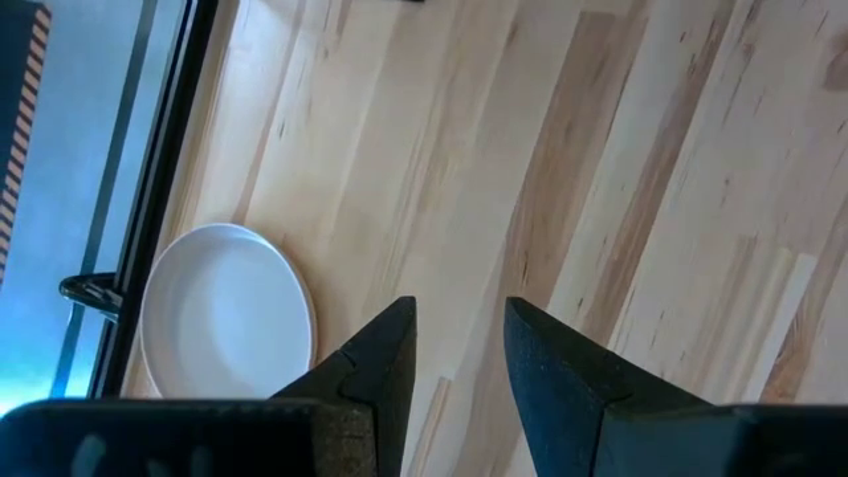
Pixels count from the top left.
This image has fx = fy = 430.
Q: What move in the plane at right angles to the fingers makes the tool tip face the round white plate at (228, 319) head-on? Reply in plain English.
A: Shift 190 millimeters left and 142 millimeters down.
Q: Would the round white plate remain out ahead of the end effector after it moves 120 millimeters forward?
A: Yes
